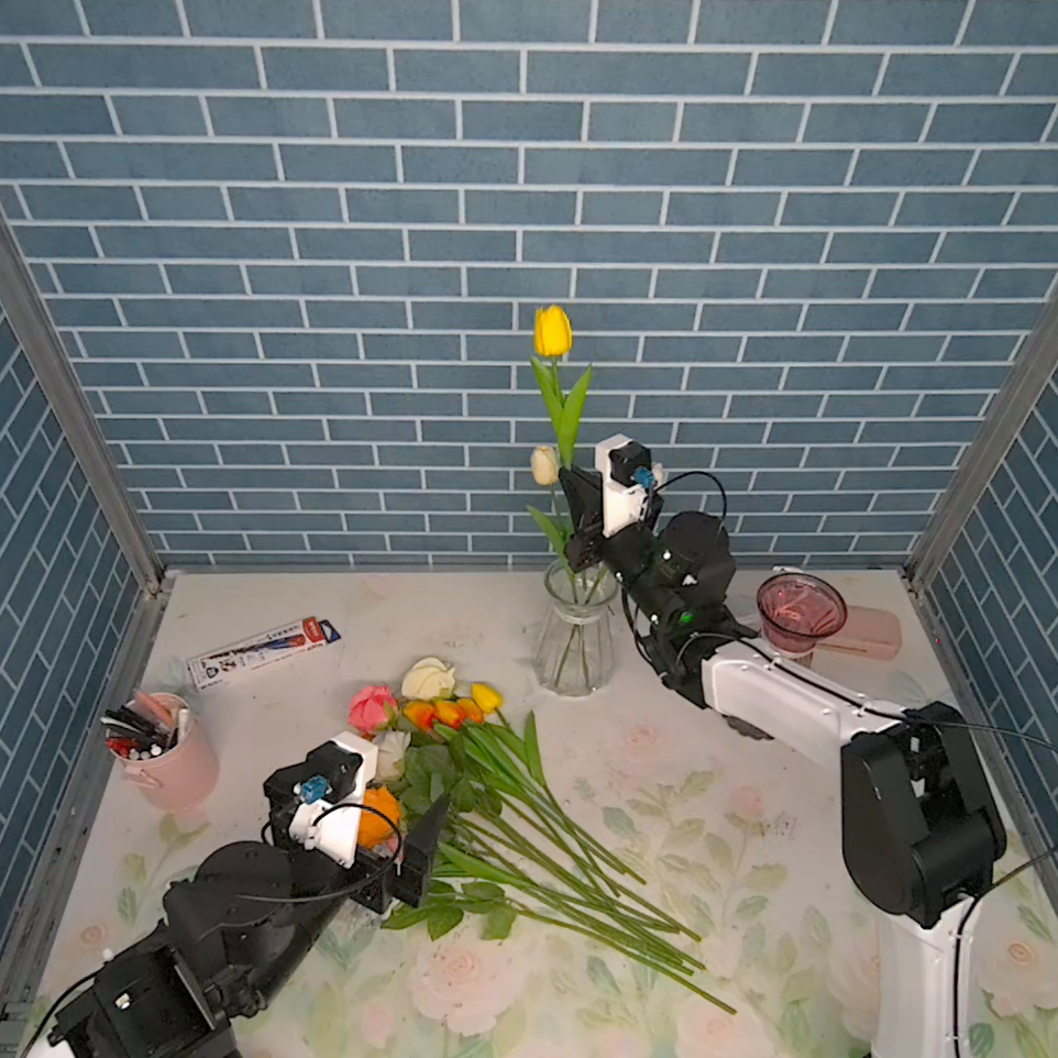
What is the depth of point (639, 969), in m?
0.861
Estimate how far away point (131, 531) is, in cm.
118.8
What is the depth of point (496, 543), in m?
1.233
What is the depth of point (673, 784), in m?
1.005
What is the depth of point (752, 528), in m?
1.210
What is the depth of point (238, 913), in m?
0.473
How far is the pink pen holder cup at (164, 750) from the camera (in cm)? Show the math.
Endpoints: (129, 780), (200, 721)
True span ≈ 9.9 cm
Apparent span = sqrt((200 - 129)^2 + (780 - 721)^2) = 92 px
Focal length ≈ 810 px
Distance = focal length * true span / apparent span = 810 * 9.9 / 92 = 87.2 cm
